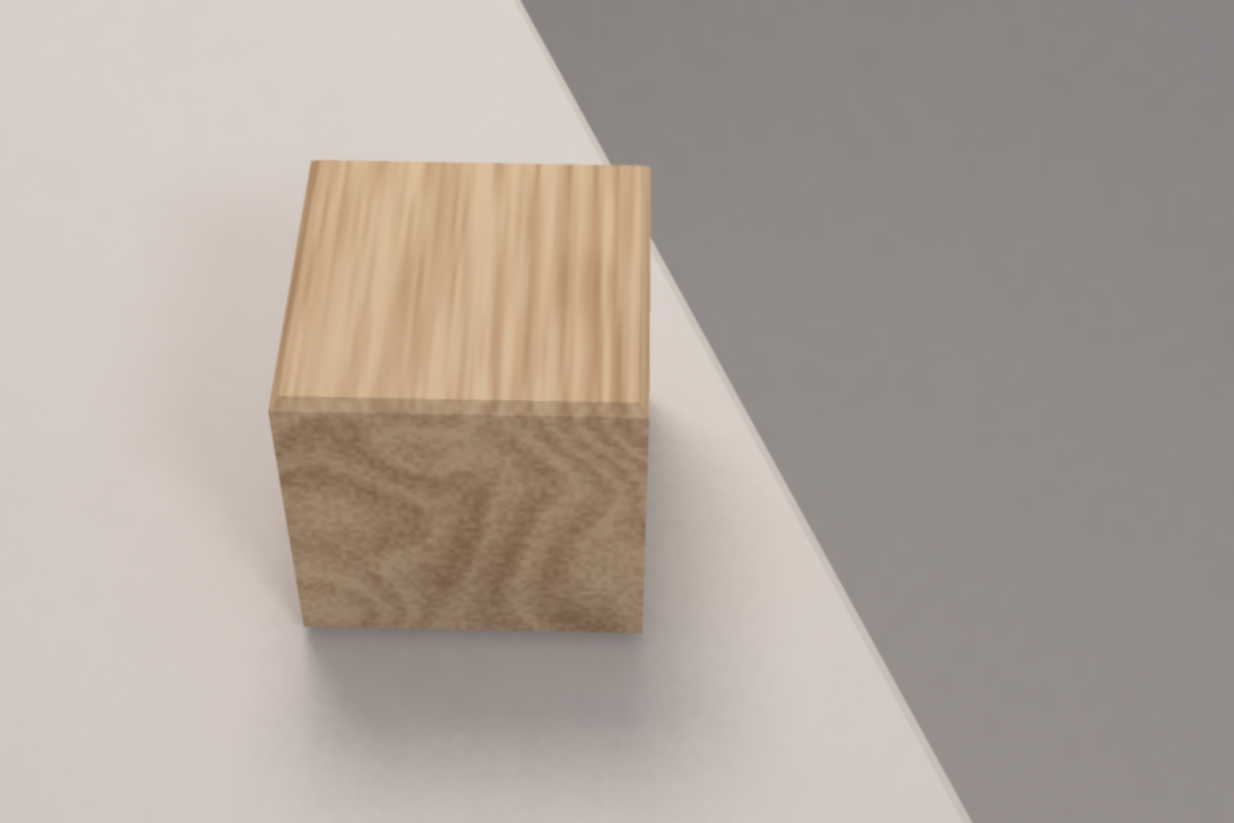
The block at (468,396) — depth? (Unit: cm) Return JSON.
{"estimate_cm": 26.9}

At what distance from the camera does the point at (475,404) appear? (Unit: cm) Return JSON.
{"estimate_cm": 26.9}

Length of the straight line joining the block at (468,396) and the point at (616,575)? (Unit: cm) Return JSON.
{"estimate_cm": 3.9}

